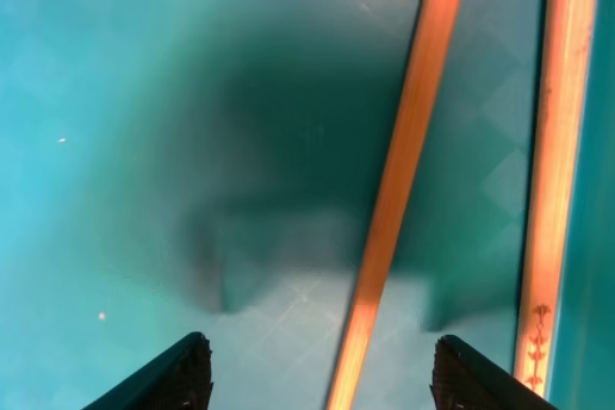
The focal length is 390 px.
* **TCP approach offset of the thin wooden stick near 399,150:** 15 mm.
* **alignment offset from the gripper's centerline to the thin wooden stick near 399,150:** 18 mm to the right and 47 mm up.
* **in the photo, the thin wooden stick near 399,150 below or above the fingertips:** Above.
